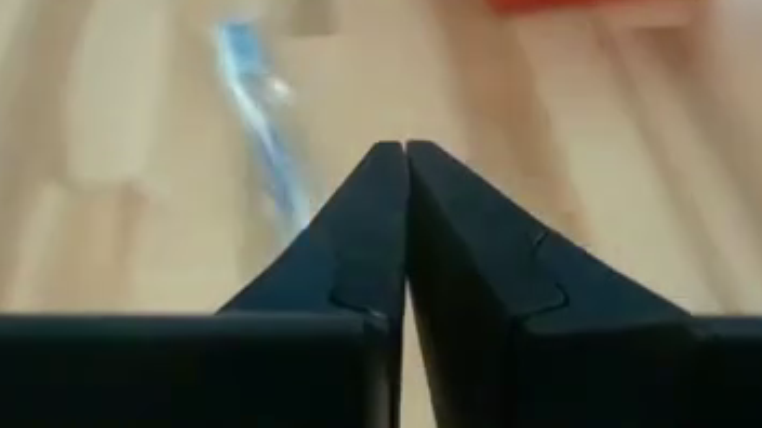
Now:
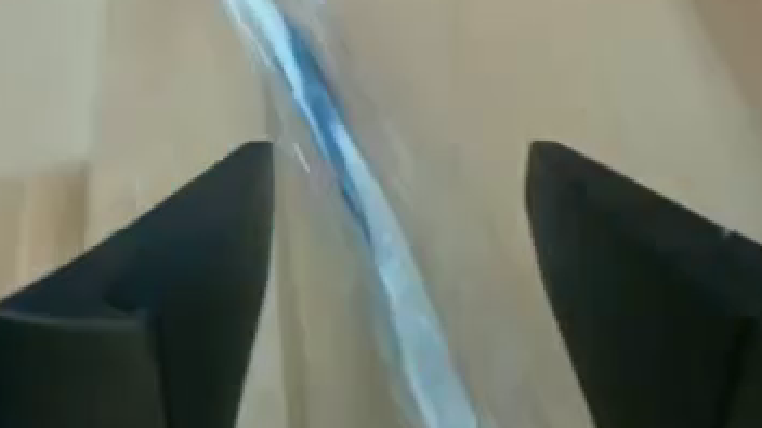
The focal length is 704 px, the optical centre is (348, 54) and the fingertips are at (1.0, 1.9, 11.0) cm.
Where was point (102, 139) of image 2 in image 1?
[152, 168]
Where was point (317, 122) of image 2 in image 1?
[279, 169]
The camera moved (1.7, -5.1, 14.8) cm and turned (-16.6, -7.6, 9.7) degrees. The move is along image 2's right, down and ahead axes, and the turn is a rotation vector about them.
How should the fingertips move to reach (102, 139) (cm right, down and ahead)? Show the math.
In image 1: (152, 168)
Lens distortion: small
With the camera's turn undone = (152, 168) rotated by (16.6, 7.6, -9.7) degrees = (255, -14)
Disparity in x = 255 − 102 = 153 px
Pixels from centre = 255 − 348 = -93 px
Depth = (focal length × move right − pixels from centre × move ahead) / disparity = (704 × 1.7 − (-93) × 14.8) / 153 = (1196.8 − (-1376.4)) / 153 = 2573.2 / 153 = 16.8 cm
Right of the camera = (x − centre x) × depth / focal length = (102 − 348) × 16.8 / 704 = -5.9 cm
Down from the camera = (y − centre y) × depth / focal length = (139 − 54) × 16.8 / 704 = 2.0 cm
From the fingertips = (right, down, depth) − fingertips = (-5.9, 2.0, 16.8) − (1.0, 1.9, 11.0) = (-6.9, 0.1, 5.8) cm
Is that point where the fingertips would close? no
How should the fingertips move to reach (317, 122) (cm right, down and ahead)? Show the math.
In image 1: (279, 169)
Lens distortion: small
With the camera's turn undone = (279, 169) rotated by (16.6, 7.6, -9.7) degrees = (376, -34)
Disparity in y = -34 − 122 = -156 px
Pixels from centre = -34 − 54 = -88 px
Depth = (focal length × move down − pixels from centre × move ahead) / disparity = (704 × (-5.1) − (-88) × 14.8) / (-156) = (-3590.4 − (-1302.4)) / (-156) = -2288 / (-156) = 14.7 cm
Right of the camera = (x − centre x) × depth / focal length = (317 − 348) × 14.7 / 704 = -0.6 cm
Down from the camera = (y − centre y) × depth / focal length = (122 − 54) × 14.7 / 704 = 1.4 cm
From the fingertips = (right, down, depth) − fingertips = (-0.6, 1.4, 14.7) − (1.0, 1.9, 11.0) = (-1.6, -0.5, 3.7) cm
Is that point where the fingertips would close? no
